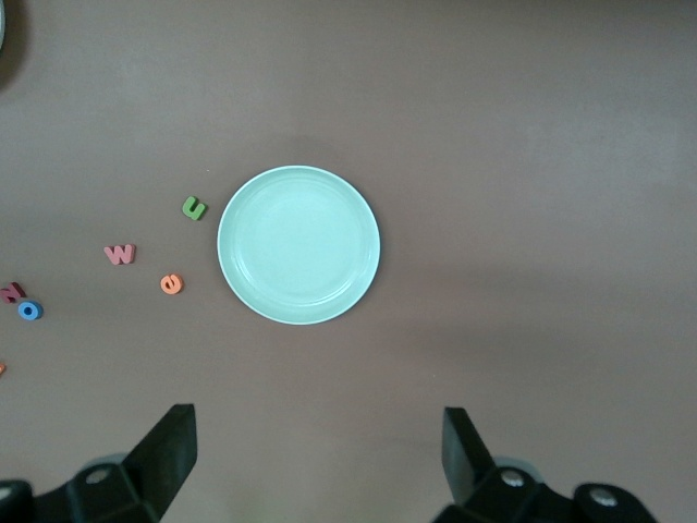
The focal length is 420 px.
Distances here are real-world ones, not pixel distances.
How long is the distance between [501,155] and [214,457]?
0.57 metres

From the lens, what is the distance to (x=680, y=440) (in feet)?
2.00

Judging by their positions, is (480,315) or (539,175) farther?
(480,315)

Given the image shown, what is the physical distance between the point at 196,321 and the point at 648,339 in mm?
618

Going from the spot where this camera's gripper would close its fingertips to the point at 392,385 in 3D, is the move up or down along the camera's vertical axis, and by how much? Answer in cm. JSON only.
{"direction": "down", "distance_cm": 11.0}

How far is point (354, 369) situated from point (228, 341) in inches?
6.95

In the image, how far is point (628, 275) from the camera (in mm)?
555

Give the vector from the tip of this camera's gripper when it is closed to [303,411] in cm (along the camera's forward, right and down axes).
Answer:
(43.2, -5.7, 15.0)

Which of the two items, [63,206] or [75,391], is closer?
[63,206]

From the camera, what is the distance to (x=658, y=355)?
0.58 meters

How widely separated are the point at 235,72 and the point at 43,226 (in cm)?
31.6

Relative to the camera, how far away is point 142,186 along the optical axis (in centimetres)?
52.5

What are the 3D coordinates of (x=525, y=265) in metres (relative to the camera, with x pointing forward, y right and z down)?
(0.551, 0.228, 0.003)

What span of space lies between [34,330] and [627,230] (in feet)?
2.62

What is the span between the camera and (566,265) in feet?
1.81

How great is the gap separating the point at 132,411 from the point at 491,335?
20.27 inches

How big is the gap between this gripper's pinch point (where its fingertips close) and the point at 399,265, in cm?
39.7

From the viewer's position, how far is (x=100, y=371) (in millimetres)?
579

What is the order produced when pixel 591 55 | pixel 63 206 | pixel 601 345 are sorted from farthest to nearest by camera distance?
pixel 601 345, pixel 63 206, pixel 591 55

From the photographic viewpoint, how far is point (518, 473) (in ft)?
0.35

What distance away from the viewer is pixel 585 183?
1.734ft

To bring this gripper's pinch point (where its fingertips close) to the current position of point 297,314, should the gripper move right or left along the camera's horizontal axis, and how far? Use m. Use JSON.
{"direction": "left", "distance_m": 0.058}

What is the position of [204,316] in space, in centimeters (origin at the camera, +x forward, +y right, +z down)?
(56.3, -19.7, 7.1)

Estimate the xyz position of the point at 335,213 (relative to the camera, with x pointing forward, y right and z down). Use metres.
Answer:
(0.525, -0.019, -0.062)

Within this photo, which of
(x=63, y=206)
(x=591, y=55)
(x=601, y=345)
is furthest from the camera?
(x=601, y=345)

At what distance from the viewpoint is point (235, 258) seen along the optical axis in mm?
531

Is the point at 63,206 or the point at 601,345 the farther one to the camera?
the point at 601,345
